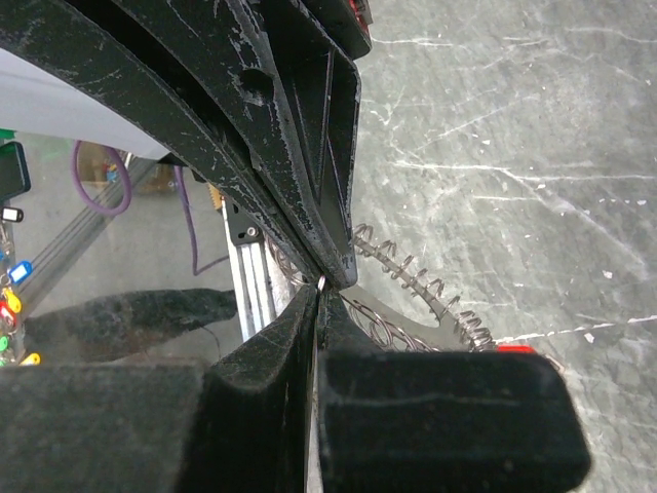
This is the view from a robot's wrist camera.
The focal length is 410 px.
The distance between the camera and the spot at pixel <508, 75> comes out to 39.8 cm.
The estimated depth of the spot at pixel <74, 331> from the camera is 56.5 cm.
The estimated distance from the spot at pixel <508, 75> to the spot at pixel <457, 113> is 6.0 cm.
In the comparison between the spot at pixel <457, 113> and the spot at pixel <63, 31>, the closer to the camera is the spot at pixel <63, 31>.
